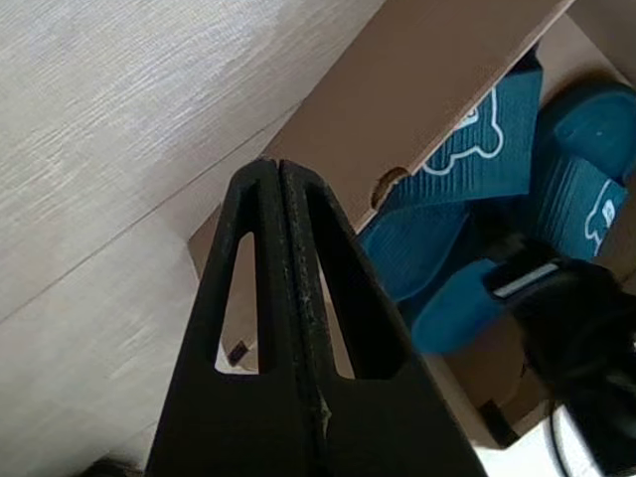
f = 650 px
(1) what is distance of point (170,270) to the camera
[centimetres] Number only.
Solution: 47.4
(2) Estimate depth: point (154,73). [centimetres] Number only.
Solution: 37.5
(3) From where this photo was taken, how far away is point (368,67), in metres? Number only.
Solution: 0.391
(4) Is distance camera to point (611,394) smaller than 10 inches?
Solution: No
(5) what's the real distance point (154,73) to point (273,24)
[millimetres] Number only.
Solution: 77
